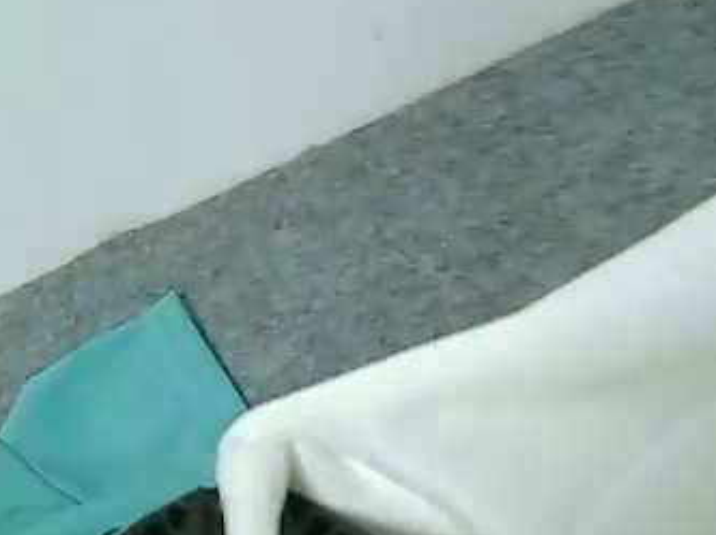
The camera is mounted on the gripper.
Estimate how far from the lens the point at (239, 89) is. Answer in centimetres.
38.4
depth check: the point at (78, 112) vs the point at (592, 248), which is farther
point at (78, 112)
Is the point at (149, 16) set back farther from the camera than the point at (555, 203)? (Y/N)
Y.
